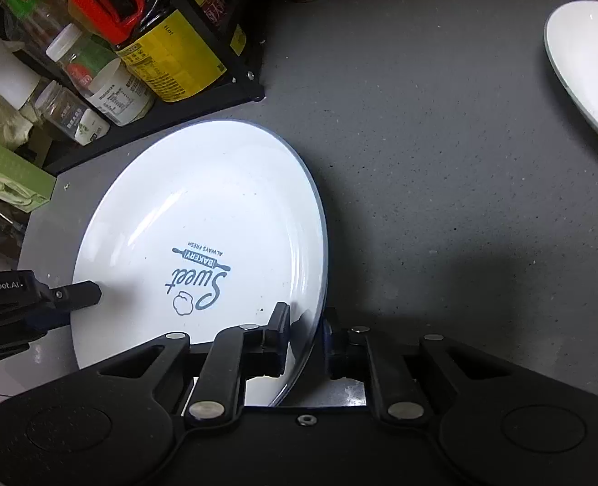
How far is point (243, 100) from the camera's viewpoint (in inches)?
10.33

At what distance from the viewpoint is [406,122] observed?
0.664 ft

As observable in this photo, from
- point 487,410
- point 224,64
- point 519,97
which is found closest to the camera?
point 487,410

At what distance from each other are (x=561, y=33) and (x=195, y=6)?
250 mm

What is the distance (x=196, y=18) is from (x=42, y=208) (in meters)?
0.374

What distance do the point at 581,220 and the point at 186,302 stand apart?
0.236 m

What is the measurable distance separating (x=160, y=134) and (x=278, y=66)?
0.133 meters

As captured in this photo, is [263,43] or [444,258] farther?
[263,43]

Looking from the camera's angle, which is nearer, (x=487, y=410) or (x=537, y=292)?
(x=487, y=410)

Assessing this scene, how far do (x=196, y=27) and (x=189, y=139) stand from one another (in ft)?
0.264

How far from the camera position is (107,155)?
33.7cm

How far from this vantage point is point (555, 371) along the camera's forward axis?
12.5 cm

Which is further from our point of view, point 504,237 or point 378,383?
point 504,237

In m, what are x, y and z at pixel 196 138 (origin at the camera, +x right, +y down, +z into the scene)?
(-0.064, -0.064, 0.197)

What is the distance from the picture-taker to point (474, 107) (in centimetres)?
18.6

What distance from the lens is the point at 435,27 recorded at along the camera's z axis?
219mm

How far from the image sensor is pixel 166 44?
20.5 cm

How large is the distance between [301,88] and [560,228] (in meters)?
0.210

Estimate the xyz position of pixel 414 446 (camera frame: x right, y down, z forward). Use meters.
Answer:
(0.019, 0.035, 0.048)

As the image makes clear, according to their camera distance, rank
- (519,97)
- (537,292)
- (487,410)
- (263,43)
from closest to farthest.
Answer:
(487,410) → (537,292) → (519,97) → (263,43)

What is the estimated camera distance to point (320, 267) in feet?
0.456

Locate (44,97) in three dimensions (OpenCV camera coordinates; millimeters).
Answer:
(-277, -153, 264)

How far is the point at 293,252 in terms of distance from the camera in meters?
0.166
